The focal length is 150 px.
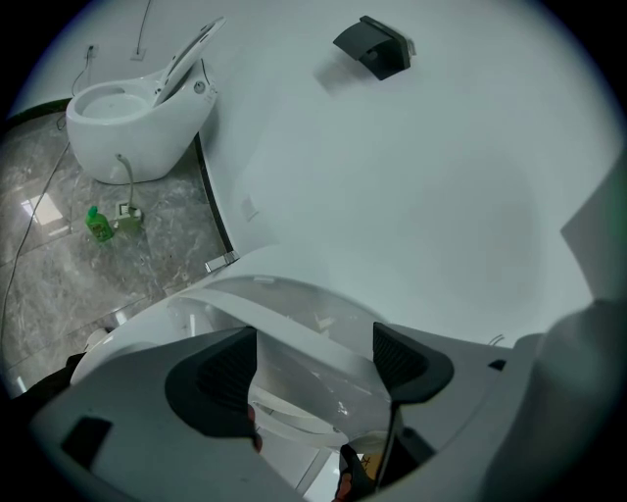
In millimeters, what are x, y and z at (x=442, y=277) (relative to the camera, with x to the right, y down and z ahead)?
(329, 64, 309)

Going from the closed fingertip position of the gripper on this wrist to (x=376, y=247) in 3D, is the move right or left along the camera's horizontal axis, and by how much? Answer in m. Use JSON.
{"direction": "right", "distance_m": 0.160}

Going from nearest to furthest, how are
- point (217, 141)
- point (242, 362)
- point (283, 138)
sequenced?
point (242, 362) → point (283, 138) → point (217, 141)

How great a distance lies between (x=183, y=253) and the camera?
0.607m

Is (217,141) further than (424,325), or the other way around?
(217,141)

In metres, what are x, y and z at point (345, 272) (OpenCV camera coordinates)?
(0.096, 0.059, 0.450)

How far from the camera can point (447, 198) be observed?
0.262 meters

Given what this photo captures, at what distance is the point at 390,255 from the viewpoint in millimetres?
368

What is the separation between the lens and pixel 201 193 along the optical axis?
0.760 meters

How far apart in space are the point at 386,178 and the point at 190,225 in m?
0.926

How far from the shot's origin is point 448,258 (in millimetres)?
292

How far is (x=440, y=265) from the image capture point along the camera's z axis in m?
0.306

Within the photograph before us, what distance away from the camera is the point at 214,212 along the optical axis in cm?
77.2

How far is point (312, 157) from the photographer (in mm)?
401

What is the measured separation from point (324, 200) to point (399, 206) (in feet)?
0.673

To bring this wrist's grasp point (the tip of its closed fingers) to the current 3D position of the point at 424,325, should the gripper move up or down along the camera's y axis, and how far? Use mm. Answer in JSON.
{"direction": "down", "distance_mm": 163}

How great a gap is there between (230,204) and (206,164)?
40.6 centimetres

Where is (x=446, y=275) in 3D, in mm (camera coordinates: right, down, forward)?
(336, 56, 302)

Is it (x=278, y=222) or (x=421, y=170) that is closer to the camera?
(x=421, y=170)

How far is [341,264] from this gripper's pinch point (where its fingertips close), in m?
0.350

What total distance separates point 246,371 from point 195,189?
3.508 ft

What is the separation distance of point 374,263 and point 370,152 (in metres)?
0.295

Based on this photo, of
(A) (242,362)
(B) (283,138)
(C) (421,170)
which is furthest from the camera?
(B) (283,138)

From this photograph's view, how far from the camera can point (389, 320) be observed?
413mm

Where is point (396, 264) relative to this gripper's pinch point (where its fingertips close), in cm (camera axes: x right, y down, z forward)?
(21.1, -2.3, 25.5)

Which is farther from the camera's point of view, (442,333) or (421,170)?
(442,333)

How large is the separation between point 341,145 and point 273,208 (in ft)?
1.031
